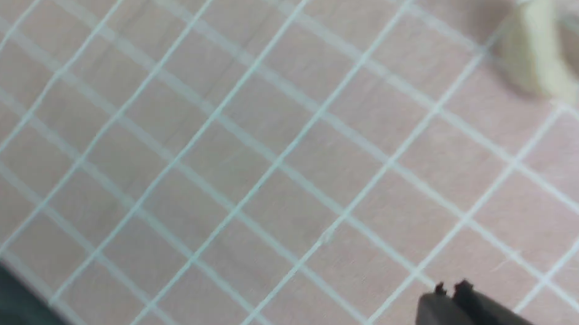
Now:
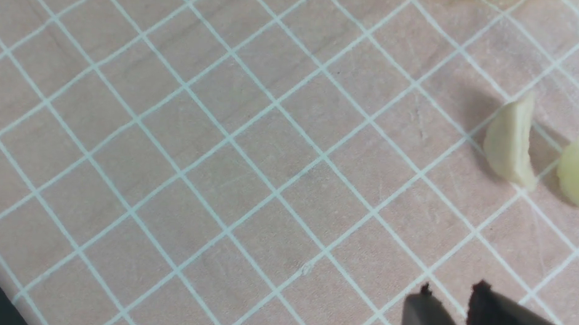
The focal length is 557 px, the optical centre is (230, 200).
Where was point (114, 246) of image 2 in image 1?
[126, 245]
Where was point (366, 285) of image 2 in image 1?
[393, 244]
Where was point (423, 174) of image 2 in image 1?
[440, 108]
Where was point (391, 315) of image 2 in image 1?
[430, 272]
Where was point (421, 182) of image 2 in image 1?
[439, 118]
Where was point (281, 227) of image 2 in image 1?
[291, 196]
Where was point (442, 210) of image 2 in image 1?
[473, 143]
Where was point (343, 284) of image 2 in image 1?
[368, 247]
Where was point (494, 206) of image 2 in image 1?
[536, 127]
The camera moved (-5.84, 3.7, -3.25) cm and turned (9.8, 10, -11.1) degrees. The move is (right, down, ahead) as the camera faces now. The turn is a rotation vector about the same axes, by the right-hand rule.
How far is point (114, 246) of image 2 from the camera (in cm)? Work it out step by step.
Match in image 1: (126, 245)
Lens distortion: small
With the camera's turn undone = (126, 245) rotated by (-9.8, -10, 11.1) degrees = (0, 315)
Disparity in x = 0 − 114 = -114 px
Pixels from centre = 0 − 230 = -230 px
Depth = (focal length × move right − pixels from centre × move ahead) ÷ disparity = (557 × (-5.84) − (-230) × (-3.25)) ÷ (-114) = (-3252.88 − 747.5) ÷ (-114) = -4000.38 ÷ (-114) = 35.1 cm
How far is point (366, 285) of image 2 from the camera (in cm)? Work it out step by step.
Match in image 1: (393, 244)
Lens distortion: small
With the camera's turn undone = (393, 244) rotated by (-9.8, -10, 11.1) degrees = (275, 360)
Disparity in x = 275 − 366 = -91 px
Pixels from centre = 275 − 230 = 45 px
Depth = (focal length × move right − pixels from centre × move ahead) ÷ disparity = (557 × (-5.84) − 45 × (-3.25)) ÷ (-91) = (-3252.88 − (-146.25)) ÷ (-91) = -3106.63 ÷ (-91) = 34.1 cm
